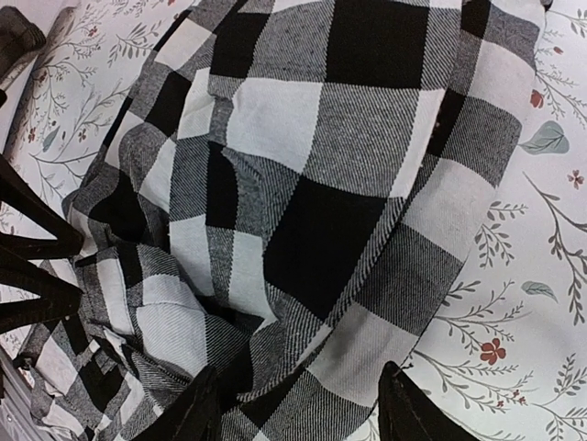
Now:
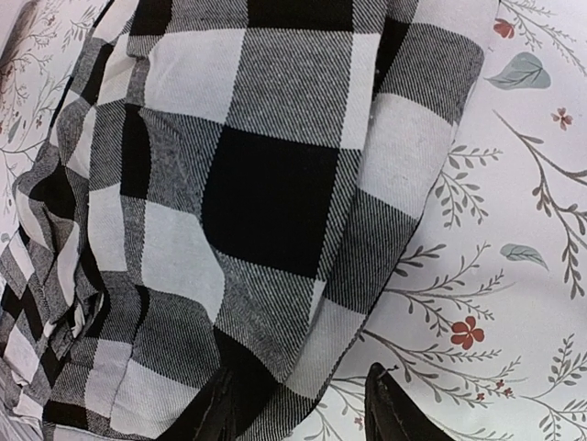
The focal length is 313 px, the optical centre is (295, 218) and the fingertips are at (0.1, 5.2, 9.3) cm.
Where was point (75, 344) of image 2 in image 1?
[125, 359]
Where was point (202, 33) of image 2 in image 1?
[284, 83]
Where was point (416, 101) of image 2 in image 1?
[471, 168]
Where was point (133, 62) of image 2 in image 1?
[212, 100]
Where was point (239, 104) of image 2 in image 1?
[316, 157]
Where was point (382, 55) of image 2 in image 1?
[442, 123]
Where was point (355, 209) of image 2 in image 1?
[421, 254]
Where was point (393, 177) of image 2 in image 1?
[450, 229]
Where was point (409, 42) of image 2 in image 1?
[465, 114]
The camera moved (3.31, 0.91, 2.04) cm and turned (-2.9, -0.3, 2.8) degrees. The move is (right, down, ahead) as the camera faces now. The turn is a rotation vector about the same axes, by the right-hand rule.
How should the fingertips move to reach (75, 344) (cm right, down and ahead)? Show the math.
In image 1: (125, 359)
Lens distortion: too large to triangulate
Depth: about 15.1 cm
Right of the camera: about -13.7 cm
Down from the camera: about 7.8 cm
From the fingertips = (right, down, depth) - fingertips = (-13.7, 7.8, 15.1) - (0.1, 5.2, 9.3) = (-13.8, 2.6, 5.8) cm
Would closing now pinch that exact spot? no
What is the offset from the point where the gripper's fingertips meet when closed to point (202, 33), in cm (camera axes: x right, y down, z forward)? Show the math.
In image 1: (284, 83)
Lens distortion: too large to triangulate
Depth: about 10.3 cm
Right of the camera: about -3.6 cm
Down from the camera: about -7.1 cm
From the fingertips = (right, down, depth) - fingertips = (-3.6, -7.1, 10.3) - (0.1, 5.2, 9.3) = (-3.7, -12.3, 1.0) cm
Would closing now pinch that exact spot? no
